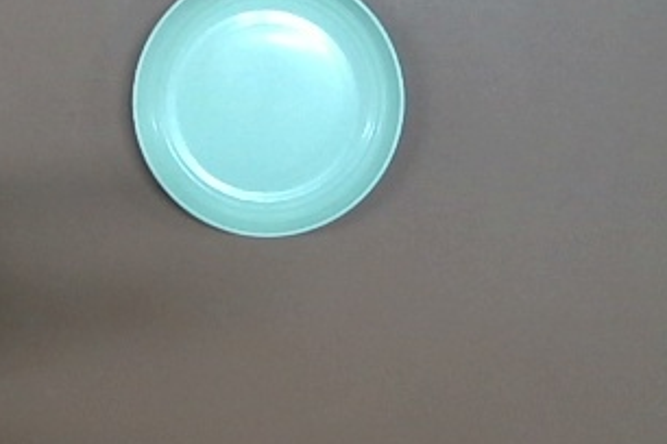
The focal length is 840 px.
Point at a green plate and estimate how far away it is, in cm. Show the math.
Position in the image: (269, 72)
Edge pixels: (134, 101), (404, 101)
Size in pixels = 404 - 134 = 270 px
Physical size: about 19.7 cm
Distance from the camera = focal length * physical size / size in pixels = 840 * 19.7 / 270 = 61.3 cm
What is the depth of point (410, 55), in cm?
62.9
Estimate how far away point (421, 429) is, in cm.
67.9
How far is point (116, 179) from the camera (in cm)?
64.6
